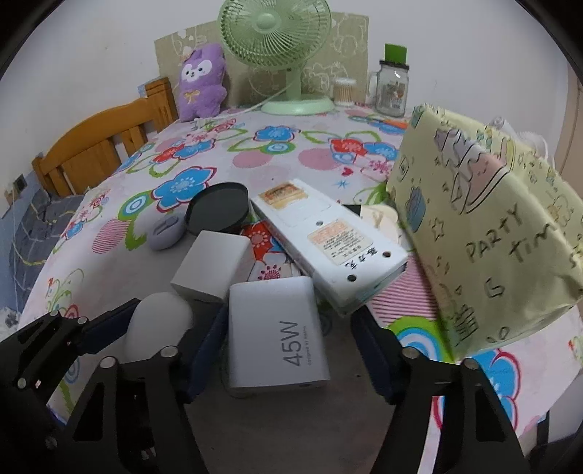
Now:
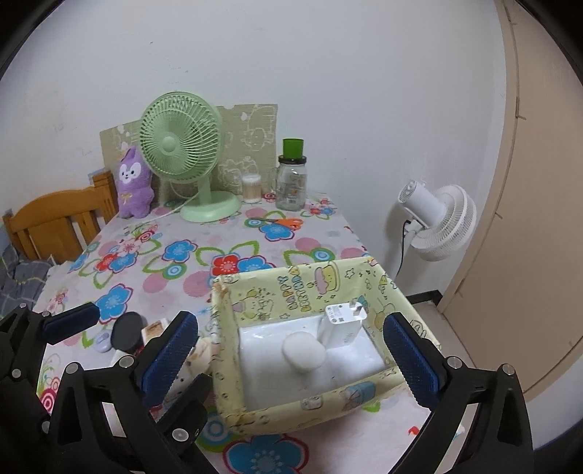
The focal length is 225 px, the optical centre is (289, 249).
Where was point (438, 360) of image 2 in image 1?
on the gripper
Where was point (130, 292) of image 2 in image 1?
[211, 171]
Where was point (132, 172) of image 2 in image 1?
[200, 70]
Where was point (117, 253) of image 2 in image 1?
[183, 144]
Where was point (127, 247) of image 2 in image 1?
[197, 138]
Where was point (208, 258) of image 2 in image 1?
[322, 138]
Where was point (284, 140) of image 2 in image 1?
[386, 45]
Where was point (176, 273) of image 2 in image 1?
[282, 149]
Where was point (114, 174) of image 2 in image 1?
[173, 81]
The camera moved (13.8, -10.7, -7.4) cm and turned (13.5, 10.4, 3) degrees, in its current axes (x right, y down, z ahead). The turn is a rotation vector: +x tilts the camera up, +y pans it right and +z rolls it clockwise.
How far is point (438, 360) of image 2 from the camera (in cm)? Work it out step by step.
Same point in image 1: it moves with the camera, so can't triangulate
Depth ≈ 6.4 cm
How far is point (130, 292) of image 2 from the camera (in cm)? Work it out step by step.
Same point in image 1: (211, 171)
Lens distortion: too large to triangulate
Depth ≈ 32.3 cm
